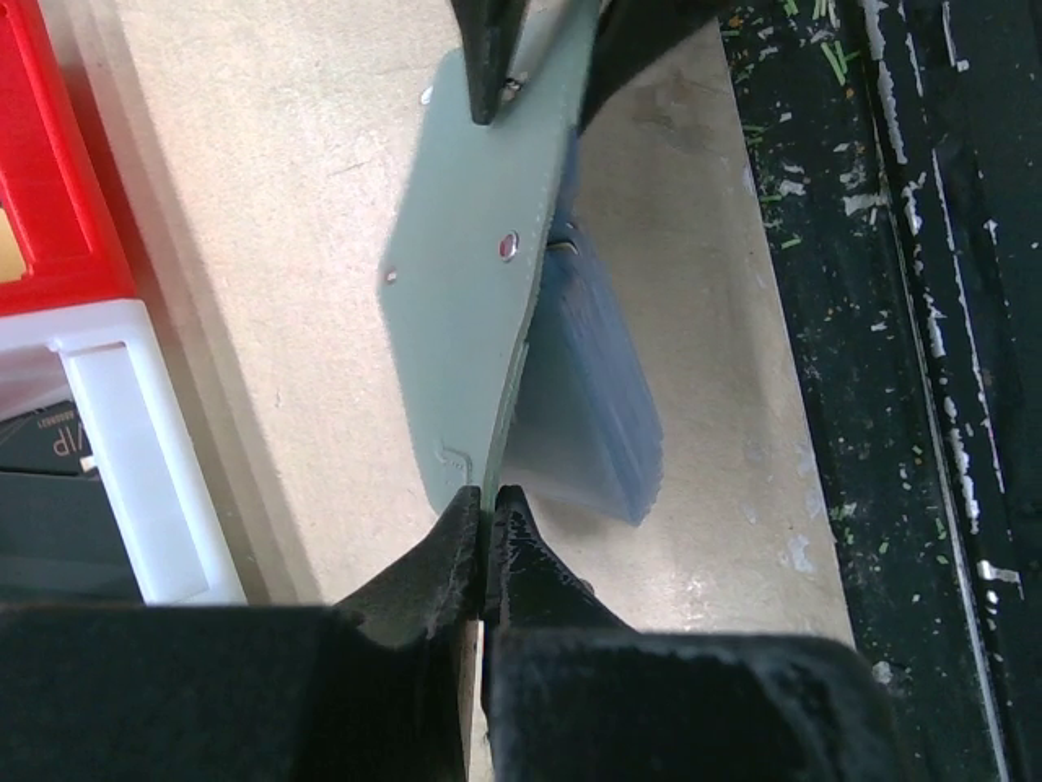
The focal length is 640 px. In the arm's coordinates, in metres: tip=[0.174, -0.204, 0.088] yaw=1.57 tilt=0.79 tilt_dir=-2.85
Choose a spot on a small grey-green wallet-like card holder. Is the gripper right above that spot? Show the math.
Small grey-green wallet-like card holder: pixel (479, 399)
Where the gripper would land: (523, 480)
Error right in the picture ≈ -0.003 m
Error up in the picture ≈ 0.024 m
Picture right, in the arm's axes = (cos(yaw), sin(yaw)) = (cos(1.57), sin(1.57)) = (0.001, 1.000)
Picture up, in the arm's axes = (-sin(yaw), cos(yaw)) = (-1.000, 0.001)
Move = error right * picture right + error up * picture up = -0.003 * (0.001, 1.000) + 0.024 * (-1.000, 0.001) = (-0.024, -0.003) m
Target = tip + move = (0.174, -0.204) + (-0.024, -0.003) = (0.150, -0.207) m
Length of the move = sqrt((-0.024)^2 + (-0.003)^2) = 0.024 m
Lined up (within 0.02 m)? 0.024 >= 0.02, so no
